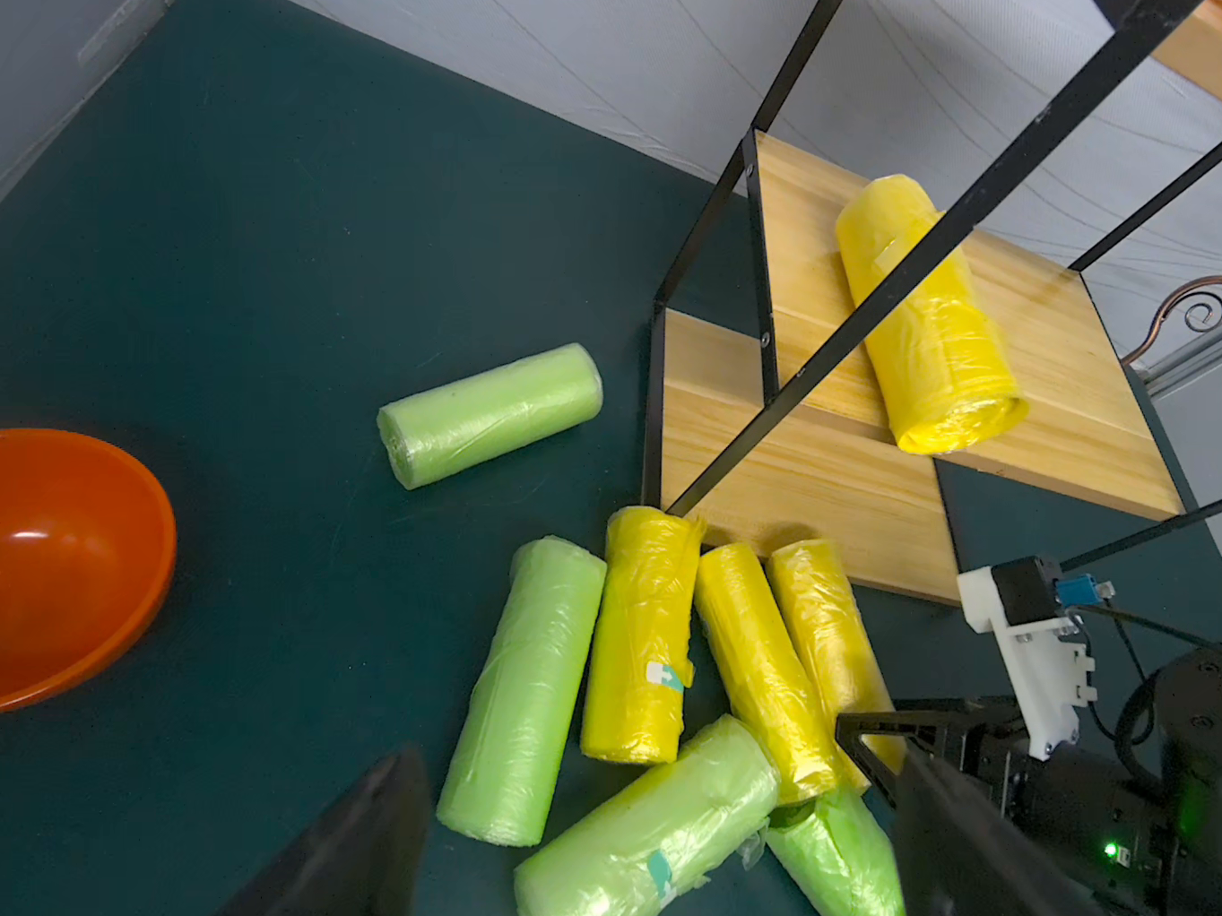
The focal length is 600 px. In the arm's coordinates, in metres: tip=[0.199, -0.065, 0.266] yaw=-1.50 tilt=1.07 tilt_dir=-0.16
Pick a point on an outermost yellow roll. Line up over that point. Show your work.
Outermost yellow roll: at (938, 356)
Going straight down, the gripper lands at: (476, 833)
Gap right in the image ≈ 0.151 m
Gap up in the image ≈ 0.170 m
Image right, in the arm's axes = (cos(yaw), sin(yaw)) = (cos(-1.50), sin(-1.50)) = (0.071, -0.997)
Image up, in the arm's axes = (-sin(yaw), cos(yaw)) = (0.997, 0.071)
Move = gap right * image right + gap up * image up = 0.151 * (0.071, -0.997) + 0.170 * (0.997, 0.071) = (0.180, -0.138) m
New position = tip + move = (0.199, -0.065) + (0.180, -0.138) = (0.379, -0.203) m
Distance to move = sqrt(0.180^2 + (-0.138)^2) = 0.227 m
Lined up already (within 0.02 m)? 0.227 >= 0.02, so no
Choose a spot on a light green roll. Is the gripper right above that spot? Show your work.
Light green roll: at (472, 419)
Going straight down, the gripper lands at: (476, 833)
Gap right in the image ≈ -0.036 m
Gap up in the image ≈ 0.200 m
Image right, in the arm's axes = (cos(yaw), sin(yaw)) = (cos(-1.50), sin(-1.50)) = (0.071, -0.997)
Image up, in the arm's axes = (-sin(yaw), cos(yaw)) = (0.997, 0.071)
Move = gap right * image right + gap up * image up = -0.036 * (0.071, -0.997) + 0.200 * (0.997, 0.071) = (0.197, 0.050) m
New position = tip + move = (0.199, -0.065) + (0.197, 0.050) = (0.396, -0.015) m
Distance to move = sqrt(0.197^2 + 0.050^2) = 0.203 m
Lined up (within 0.02 m)? 0.203 >= 0.02, so no
